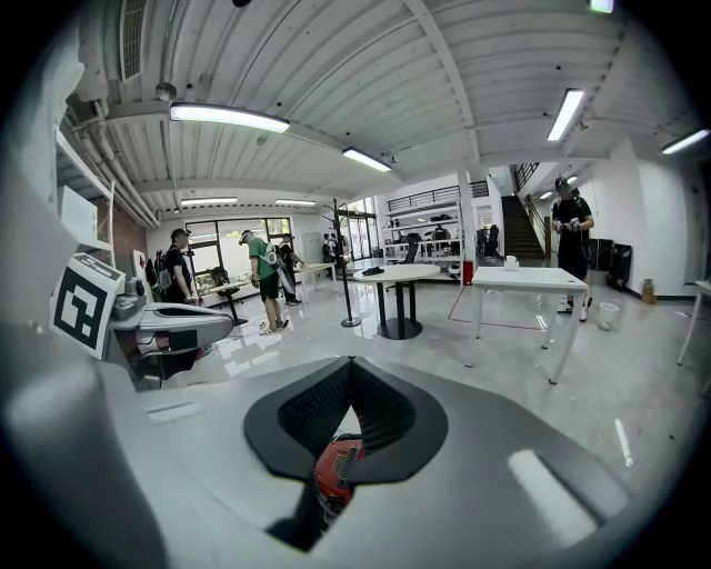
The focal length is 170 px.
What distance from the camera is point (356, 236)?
578.7 centimetres

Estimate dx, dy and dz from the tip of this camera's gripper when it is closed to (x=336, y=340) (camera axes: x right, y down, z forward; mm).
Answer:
(-212, 647, 1804)

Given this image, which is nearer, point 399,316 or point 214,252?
point 399,316

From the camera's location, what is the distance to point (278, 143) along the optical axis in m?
2.049

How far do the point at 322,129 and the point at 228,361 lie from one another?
3295mm

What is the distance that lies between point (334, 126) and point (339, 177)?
73.96 inches

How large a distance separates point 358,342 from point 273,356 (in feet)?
3.201

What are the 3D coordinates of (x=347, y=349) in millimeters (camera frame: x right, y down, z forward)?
(-80, 725, 1710)

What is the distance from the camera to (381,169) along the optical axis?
2.754 meters

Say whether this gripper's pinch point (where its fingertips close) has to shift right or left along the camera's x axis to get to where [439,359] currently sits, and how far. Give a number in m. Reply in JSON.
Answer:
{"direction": "right", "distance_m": 0.752}

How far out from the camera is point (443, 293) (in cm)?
291.6

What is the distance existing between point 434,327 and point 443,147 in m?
3.204

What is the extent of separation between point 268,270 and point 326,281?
3.398 meters

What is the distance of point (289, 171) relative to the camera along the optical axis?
3.016 m

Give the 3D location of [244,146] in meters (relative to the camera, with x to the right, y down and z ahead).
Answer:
(-1.658, -2.048, 1.856)

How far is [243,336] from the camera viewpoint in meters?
2.246

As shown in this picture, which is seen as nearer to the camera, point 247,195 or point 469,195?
point 469,195

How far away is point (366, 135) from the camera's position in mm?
2125

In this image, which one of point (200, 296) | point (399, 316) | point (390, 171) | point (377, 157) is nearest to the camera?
point (399, 316)

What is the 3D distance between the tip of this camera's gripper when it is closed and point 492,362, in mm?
1630

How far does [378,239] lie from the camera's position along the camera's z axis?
6189 mm

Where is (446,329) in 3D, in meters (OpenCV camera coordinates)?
(1.048, 0.553, 1.751)

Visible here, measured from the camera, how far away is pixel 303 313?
2934 mm

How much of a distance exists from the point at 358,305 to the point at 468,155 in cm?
385.7

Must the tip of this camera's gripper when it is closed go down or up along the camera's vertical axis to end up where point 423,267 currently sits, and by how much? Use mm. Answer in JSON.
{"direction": "up", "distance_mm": 210}

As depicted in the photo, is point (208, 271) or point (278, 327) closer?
point (278, 327)

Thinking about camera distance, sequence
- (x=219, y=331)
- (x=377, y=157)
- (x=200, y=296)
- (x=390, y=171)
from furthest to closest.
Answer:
(x=200, y=296) → (x=390, y=171) → (x=377, y=157) → (x=219, y=331)
